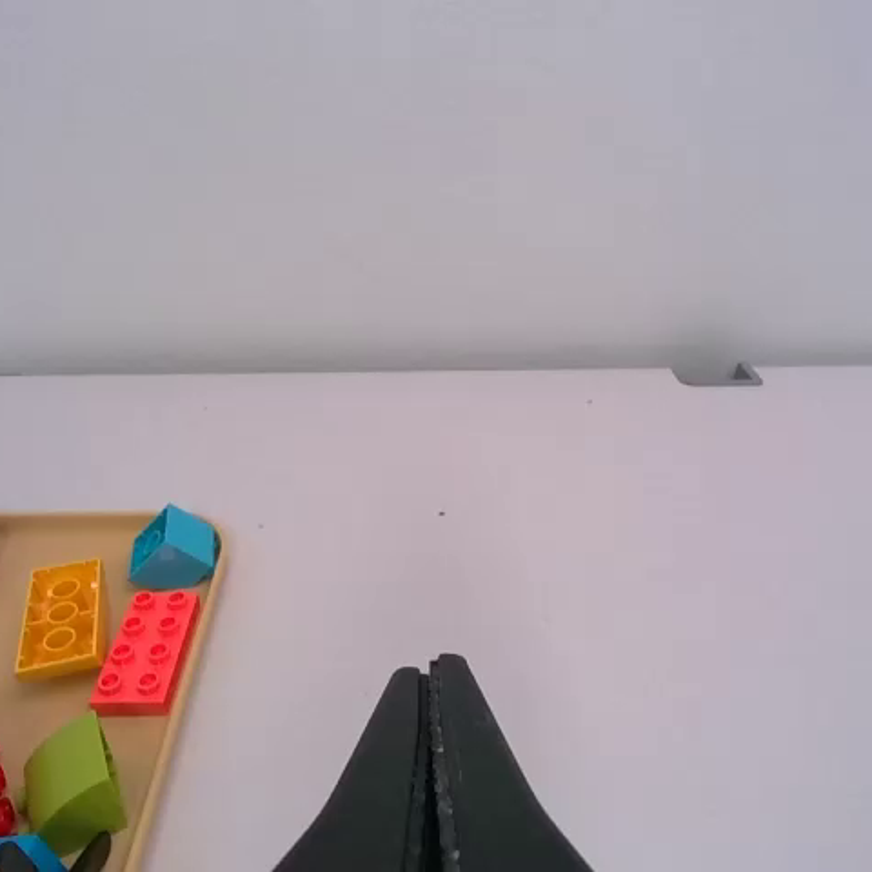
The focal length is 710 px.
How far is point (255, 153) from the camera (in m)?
0.498
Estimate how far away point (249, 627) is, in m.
0.343
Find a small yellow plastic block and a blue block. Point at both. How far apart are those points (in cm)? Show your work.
Small yellow plastic block: at (66, 616), depth ≈ 31.8 cm
Blue block: at (178, 545), depth ≈ 35.0 cm
Offset across the image ≈ 4.9 cm
Depth offset = 35.0 − 31.8 = 3.2 cm
Straight-line distance = √(offset across the image² + depth offset²) = √(4.9² + 3.2²) = 5.9 cm
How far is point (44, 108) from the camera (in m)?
0.474
